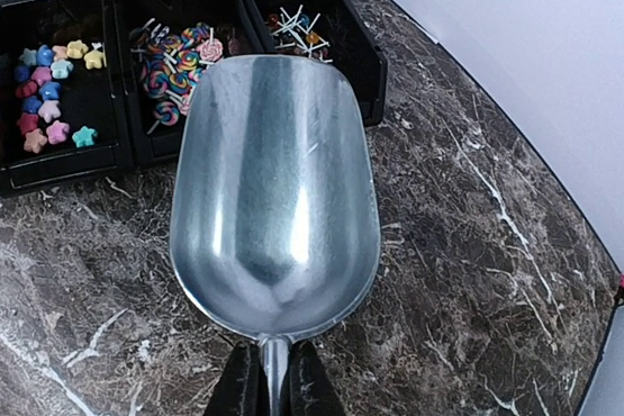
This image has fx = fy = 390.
The separation between the fingertips and the black bin at (x=65, y=17) measures 36.3cm.
For the fingers to line up with the black tray at (x=213, y=2), the hand should shift 6.3cm left.
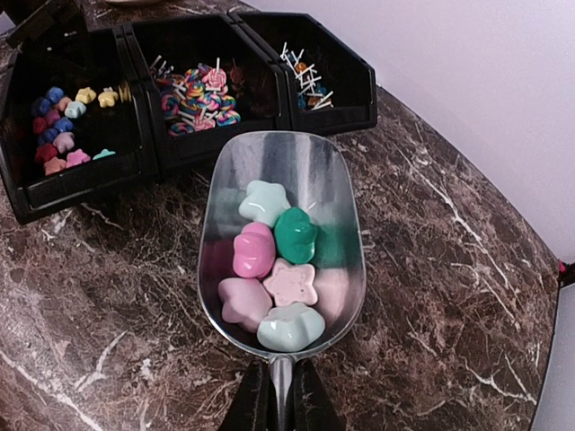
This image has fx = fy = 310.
The separation between the fingertips and the scoop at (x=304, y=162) measures 9.2cm.
For the fingers to line up with the black plastic bin at (x=189, y=40), the hand should shift 10.4cm left.
